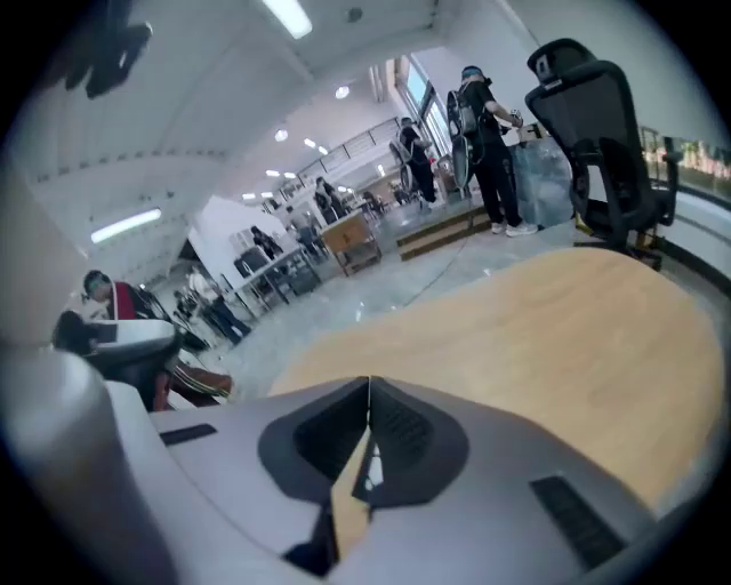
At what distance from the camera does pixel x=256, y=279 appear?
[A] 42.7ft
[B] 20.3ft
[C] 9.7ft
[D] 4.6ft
C

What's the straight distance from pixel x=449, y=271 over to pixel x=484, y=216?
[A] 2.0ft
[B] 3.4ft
B

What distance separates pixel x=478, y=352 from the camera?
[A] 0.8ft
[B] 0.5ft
A

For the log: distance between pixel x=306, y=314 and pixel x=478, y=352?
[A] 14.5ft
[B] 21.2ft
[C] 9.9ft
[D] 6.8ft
D

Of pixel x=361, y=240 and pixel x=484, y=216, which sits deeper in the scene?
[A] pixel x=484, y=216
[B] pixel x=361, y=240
B

